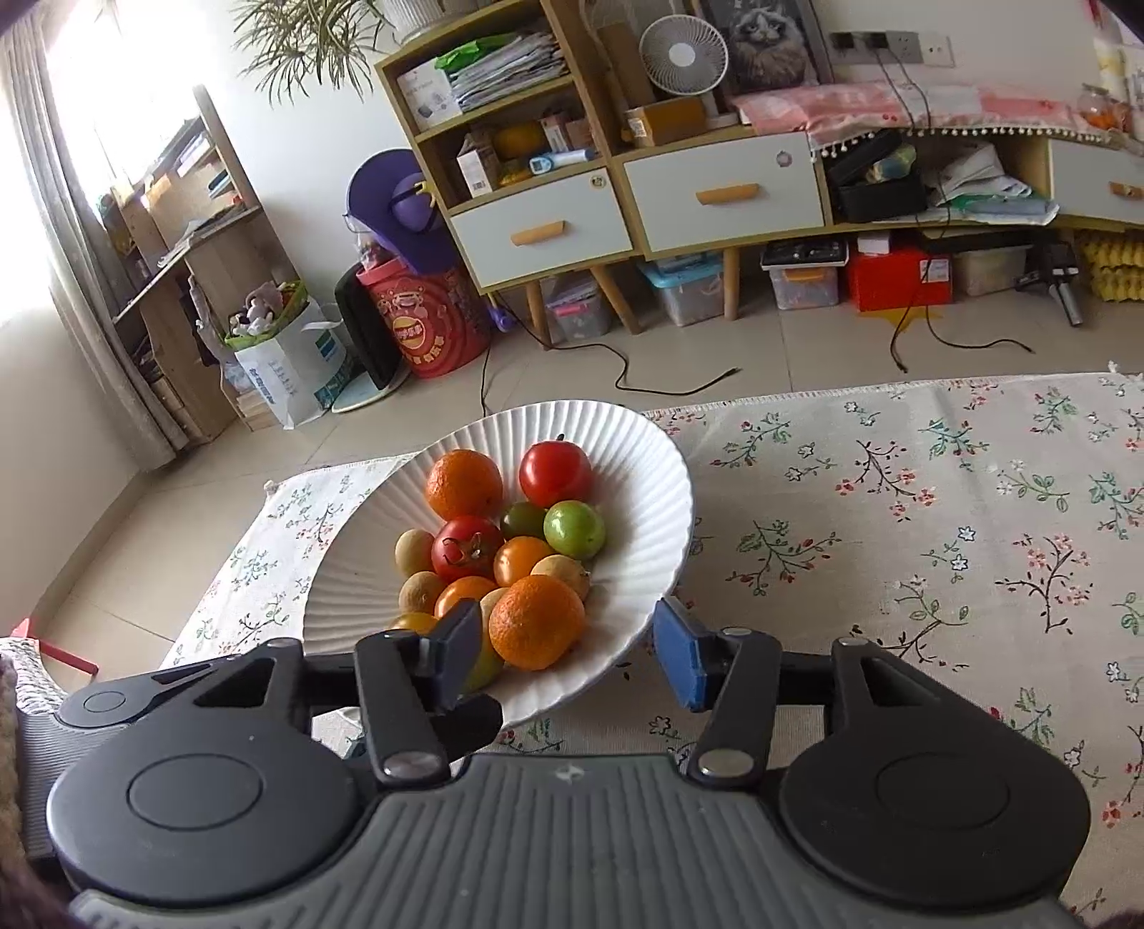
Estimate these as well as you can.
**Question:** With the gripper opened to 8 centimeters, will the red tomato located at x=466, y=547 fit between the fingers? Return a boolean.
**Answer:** True

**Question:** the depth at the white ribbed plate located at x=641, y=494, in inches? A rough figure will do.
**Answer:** It's about 9 inches away.

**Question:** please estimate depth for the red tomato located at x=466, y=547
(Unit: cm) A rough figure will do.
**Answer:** Close to 25 centimeters.

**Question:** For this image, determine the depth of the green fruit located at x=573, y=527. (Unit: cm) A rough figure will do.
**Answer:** The depth is 23 centimeters.

